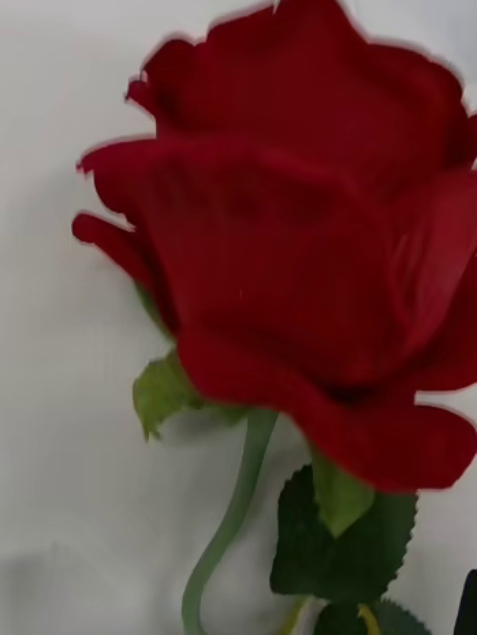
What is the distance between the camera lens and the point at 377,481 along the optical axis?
0.074m

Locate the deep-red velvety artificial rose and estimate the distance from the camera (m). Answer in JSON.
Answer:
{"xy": [308, 295], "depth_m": 0.080}

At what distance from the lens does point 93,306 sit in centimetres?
12.7

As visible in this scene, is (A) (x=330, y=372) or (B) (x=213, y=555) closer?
(A) (x=330, y=372)

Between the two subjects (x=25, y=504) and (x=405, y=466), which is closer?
(x=405, y=466)

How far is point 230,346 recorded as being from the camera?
86 millimetres

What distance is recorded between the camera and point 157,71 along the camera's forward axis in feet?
0.262

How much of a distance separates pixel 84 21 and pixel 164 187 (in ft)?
0.249

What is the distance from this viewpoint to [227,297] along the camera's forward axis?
0.279 feet

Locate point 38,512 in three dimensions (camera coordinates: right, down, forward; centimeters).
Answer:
(-4.6, 4.5, 12.2)

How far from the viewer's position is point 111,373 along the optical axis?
12.7cm

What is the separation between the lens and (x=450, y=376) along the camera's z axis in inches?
3.51

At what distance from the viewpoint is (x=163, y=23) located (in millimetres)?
133

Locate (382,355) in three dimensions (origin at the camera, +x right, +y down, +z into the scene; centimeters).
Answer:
(2.2, 0.6, 8.5)

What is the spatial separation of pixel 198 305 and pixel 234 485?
0.064 metres

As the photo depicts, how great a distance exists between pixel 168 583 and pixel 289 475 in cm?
4.0

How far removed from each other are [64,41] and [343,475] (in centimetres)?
11.5

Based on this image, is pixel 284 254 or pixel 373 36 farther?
pixel 373 36
